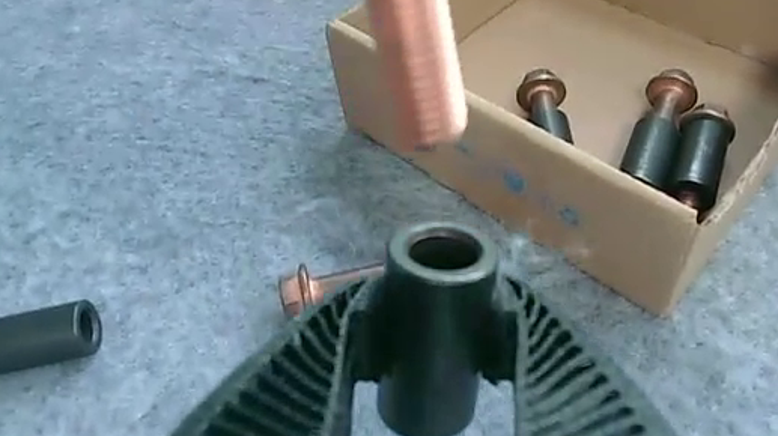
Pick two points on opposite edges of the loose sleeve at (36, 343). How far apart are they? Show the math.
Actual span ≈ 1.7 cm
Edge pixels: (30, 312), (41, 366)
Span in the image = √((41 − 30)² + (366 − 312)²) = 55 px
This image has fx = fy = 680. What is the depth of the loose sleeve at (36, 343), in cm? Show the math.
Distance from the camera = focal length × actual span / span in the image = 680 × 1.7 / 55 = 21.0 cm
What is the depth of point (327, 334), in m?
0.10
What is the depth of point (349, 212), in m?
0.25
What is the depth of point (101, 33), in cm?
33.8
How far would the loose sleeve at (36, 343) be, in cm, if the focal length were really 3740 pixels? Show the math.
Distance from the camera = focal length × actual span / span in the image = 3740 × 1.7 / 55 = 115.6 cm
